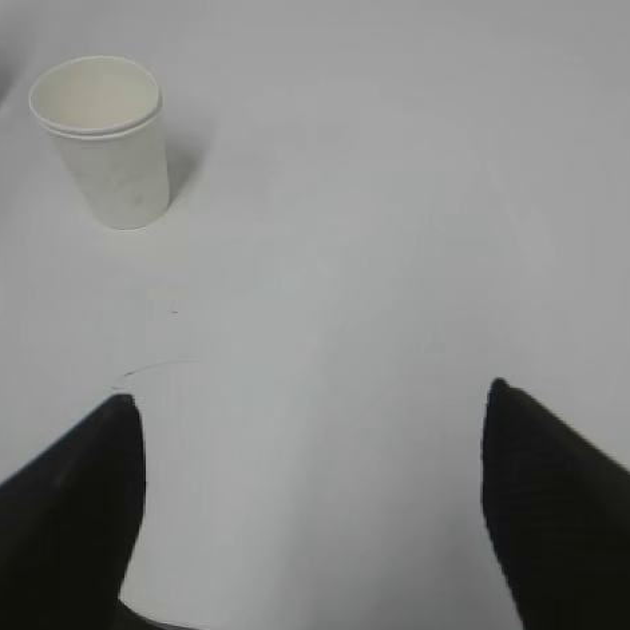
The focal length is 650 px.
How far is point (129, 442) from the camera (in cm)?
11.0
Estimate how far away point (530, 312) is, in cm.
40.1
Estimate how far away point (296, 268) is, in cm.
42.1
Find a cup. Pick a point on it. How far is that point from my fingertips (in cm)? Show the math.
Where the fingertips would meet: pixel (313, 434), depth ≈ 12.1 cm
Cup: pixel (106, 141), depth ≈ 36.4 cm
Forward = object depth − fingertip depth = 36.4 − 12.1 = 24.3 cm
Right of the fingertips ≈ -11.7 cm
Down from the fingertips ≈ -11.1 cm
Total distance = √(forward² + right² + down²) = √(24.3² + (-11.7)² + (-11.1)²) = 29.2 cm
